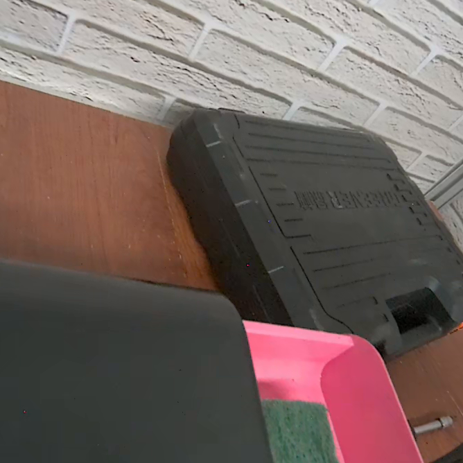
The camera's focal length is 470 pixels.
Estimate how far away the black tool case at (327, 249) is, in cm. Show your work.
Physical size ≈ 27.3 cm
Endpoints: (232, 111), (400, 355)
Size in the image = √((400 - 232)² + (355 - 111)²) = 296 px
Depth = focal length × physical size / size in the image = 470 × 27.3 / 296 = 43.3 cm
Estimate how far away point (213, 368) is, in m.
0.17
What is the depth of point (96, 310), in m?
0.16
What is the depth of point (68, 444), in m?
0.13
